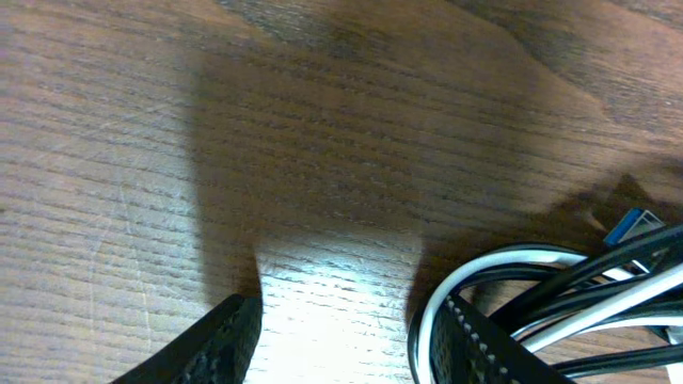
[request] is point (477, 334) further away than 0.04 m from cam
Return JSON.
[reply] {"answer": true}
[request] Next: point (275, 173) or point (479, 360), which is closer to the camera? Return JSON.
[reply] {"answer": "point (479, 360)"}
[request] Tell me how far into the scene point (176, 174) sits, measured from the camera. (Unit: m) Return JSON.
[reply] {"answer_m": 0.083}
[request] Give me the depth of point (167, 264). (Unit: m) Return JSON.
[reply] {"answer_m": 0.090}
